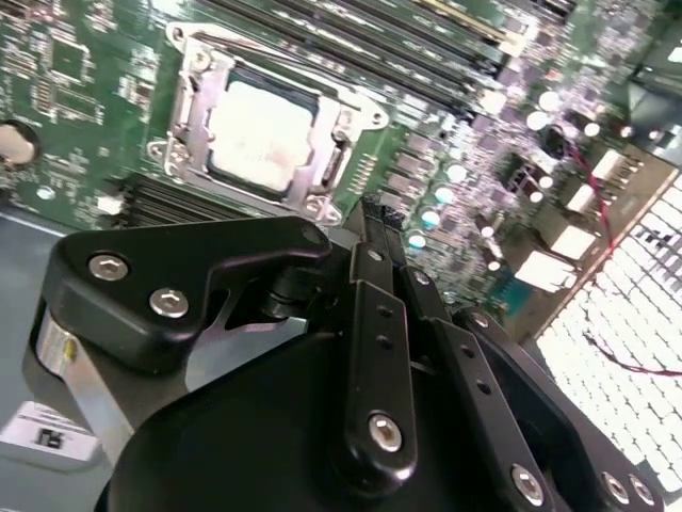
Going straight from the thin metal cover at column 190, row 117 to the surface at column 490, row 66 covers 13.4 cm.
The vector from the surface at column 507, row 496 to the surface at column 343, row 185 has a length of 17.0 cm.
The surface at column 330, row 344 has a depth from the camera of 8.6 cm.
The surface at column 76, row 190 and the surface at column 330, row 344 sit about 20.1 cm from each other.
